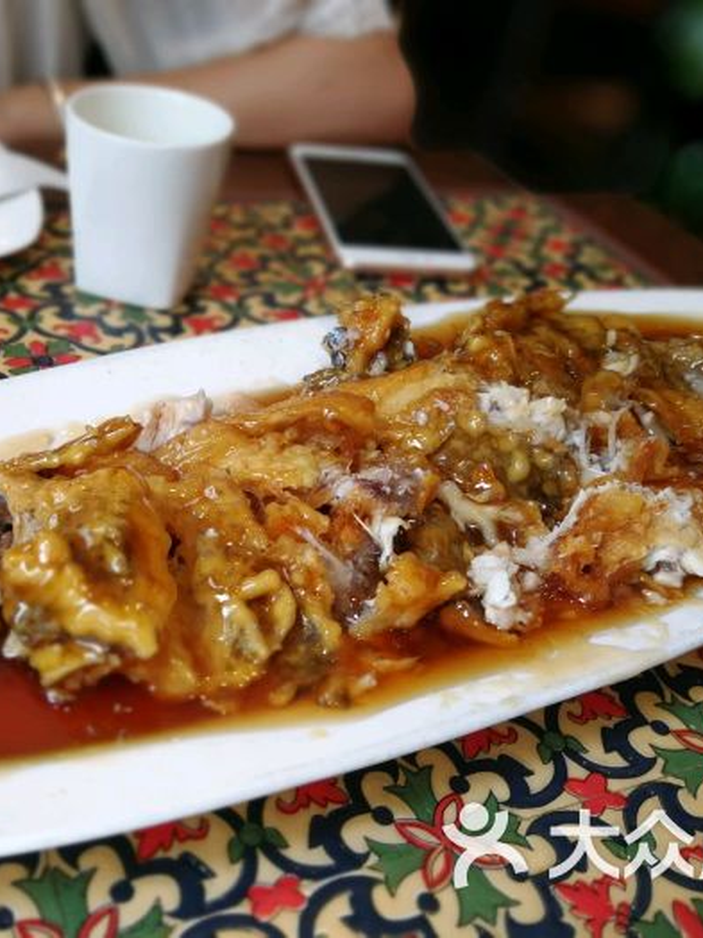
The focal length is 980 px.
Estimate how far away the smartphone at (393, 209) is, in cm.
52.7
